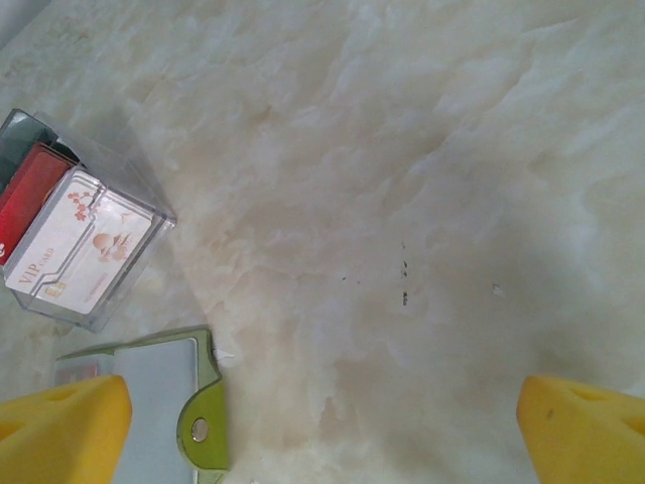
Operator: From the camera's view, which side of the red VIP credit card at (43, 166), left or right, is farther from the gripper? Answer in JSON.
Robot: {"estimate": "left"}
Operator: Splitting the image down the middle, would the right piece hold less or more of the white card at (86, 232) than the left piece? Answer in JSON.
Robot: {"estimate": "less"}
